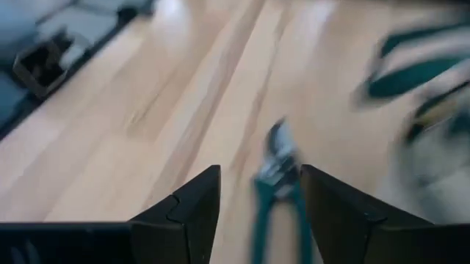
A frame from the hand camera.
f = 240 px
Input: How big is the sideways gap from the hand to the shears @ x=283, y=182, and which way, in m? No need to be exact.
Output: right 0.03
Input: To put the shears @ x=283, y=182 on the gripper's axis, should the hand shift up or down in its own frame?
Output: down
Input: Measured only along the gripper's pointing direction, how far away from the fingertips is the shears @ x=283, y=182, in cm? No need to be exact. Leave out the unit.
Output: 9
